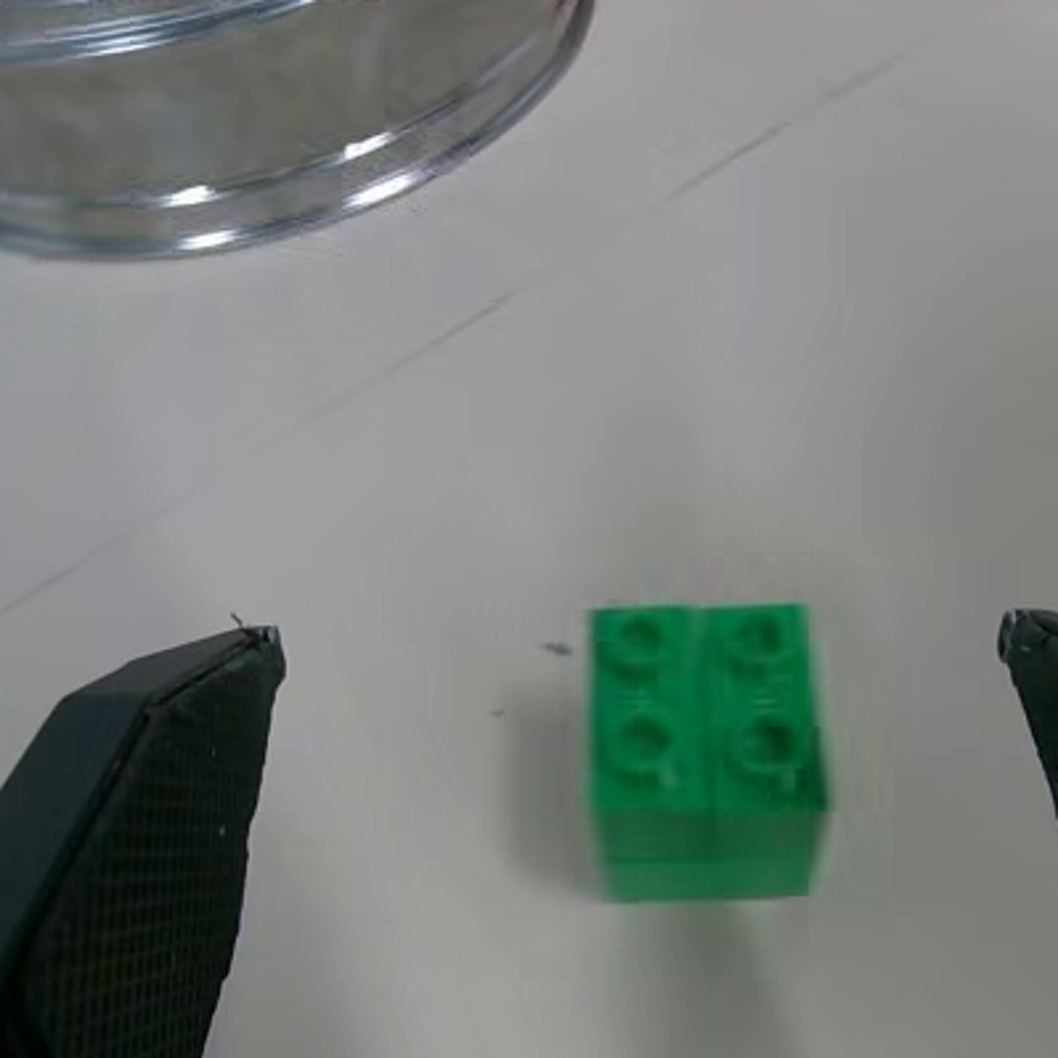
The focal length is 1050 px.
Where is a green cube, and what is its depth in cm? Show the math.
Pixel: (706, 746)
Edge pixels: (589, 754), (825, 750)
Apparent span = √((825 - 589)² + (754 - 750)²) = 236 px
Actual span ≈ 3.1 cm
Depth = focal length · actual span / apparent span = 1050 · 3.1 / 236 = 13.8 cm
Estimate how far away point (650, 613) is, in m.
0.15
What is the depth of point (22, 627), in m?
0.22
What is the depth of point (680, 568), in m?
0.21
